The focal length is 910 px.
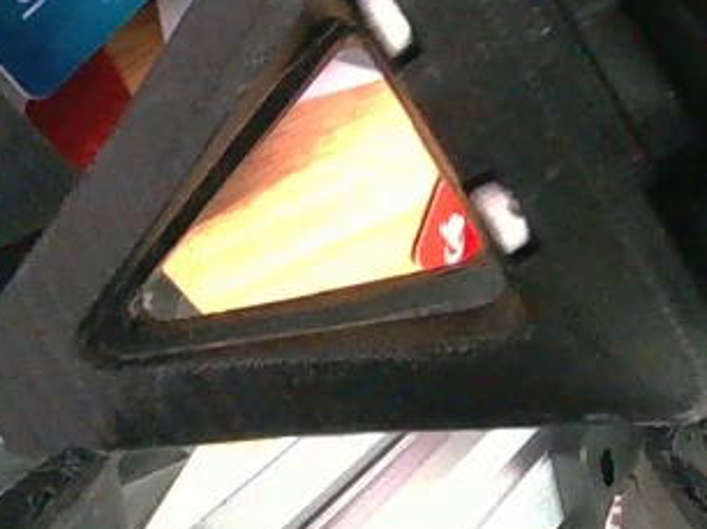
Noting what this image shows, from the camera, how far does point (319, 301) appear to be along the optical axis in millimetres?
110

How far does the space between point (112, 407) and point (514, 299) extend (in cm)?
4.4

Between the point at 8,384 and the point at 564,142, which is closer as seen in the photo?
the point at 564,142

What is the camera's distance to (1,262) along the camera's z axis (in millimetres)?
122

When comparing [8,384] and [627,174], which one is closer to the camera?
[627,174]

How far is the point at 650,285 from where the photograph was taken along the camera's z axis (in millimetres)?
76

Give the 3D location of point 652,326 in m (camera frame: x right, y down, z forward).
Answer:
(0.026, 0.005, 0.077)

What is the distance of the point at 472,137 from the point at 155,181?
0.109ft

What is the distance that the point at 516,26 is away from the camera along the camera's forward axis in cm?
7.3

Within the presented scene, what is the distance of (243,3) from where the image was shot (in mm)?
83

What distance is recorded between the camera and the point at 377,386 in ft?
0.295

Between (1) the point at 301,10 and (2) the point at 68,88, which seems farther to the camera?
(2) the point at 68,88

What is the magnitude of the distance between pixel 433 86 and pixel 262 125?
0.039 m

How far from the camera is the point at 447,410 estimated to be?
0.289 feet

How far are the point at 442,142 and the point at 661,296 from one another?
23 mm

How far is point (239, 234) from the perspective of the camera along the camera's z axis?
158mm

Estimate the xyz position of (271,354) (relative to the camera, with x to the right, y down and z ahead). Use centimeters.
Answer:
(-0.8, 0.9, 9.5)

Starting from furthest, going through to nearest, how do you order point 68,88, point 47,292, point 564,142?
point 68,88 → point 47,292 → point 564,142

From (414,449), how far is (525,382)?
13.3cm

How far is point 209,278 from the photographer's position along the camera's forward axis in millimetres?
155

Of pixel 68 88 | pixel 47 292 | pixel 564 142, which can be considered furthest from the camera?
pixel 68 88

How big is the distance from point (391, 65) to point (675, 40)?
0.080ft

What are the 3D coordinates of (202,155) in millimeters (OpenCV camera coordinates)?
(-15, -11, 90)
